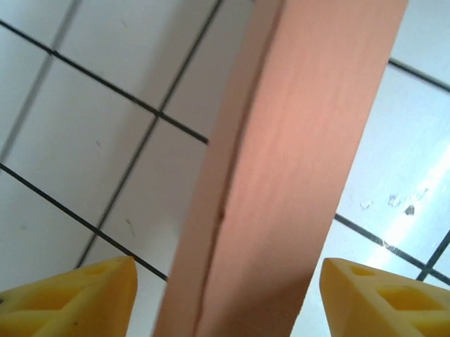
From fingertips to the dark grid, what's the distance?

0.147 m away.

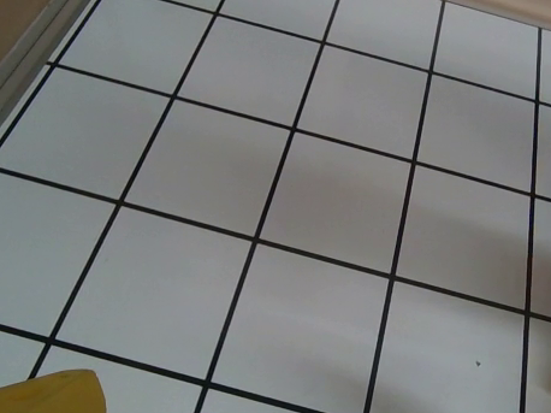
From fingertips to the dark grid at <49, 340>, what's the distance?

0.265 m away.

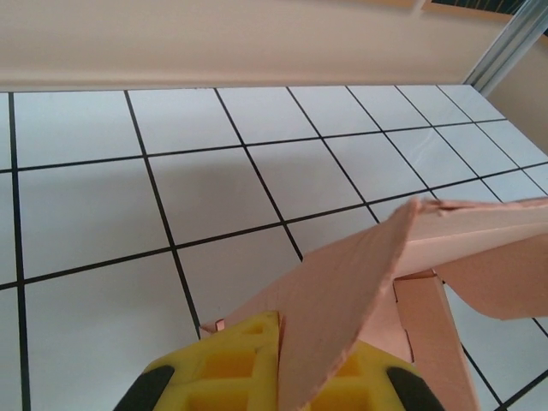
From fingertips to the dark grid at <21, 282>, what's the distance?

0.209 m away.

